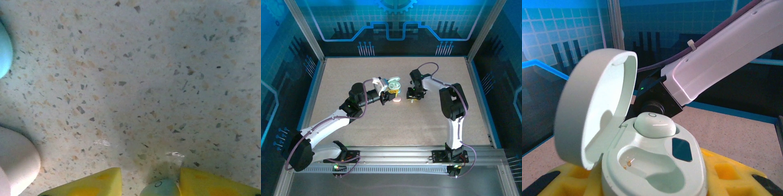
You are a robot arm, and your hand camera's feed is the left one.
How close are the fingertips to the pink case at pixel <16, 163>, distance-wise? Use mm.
73 millimetres
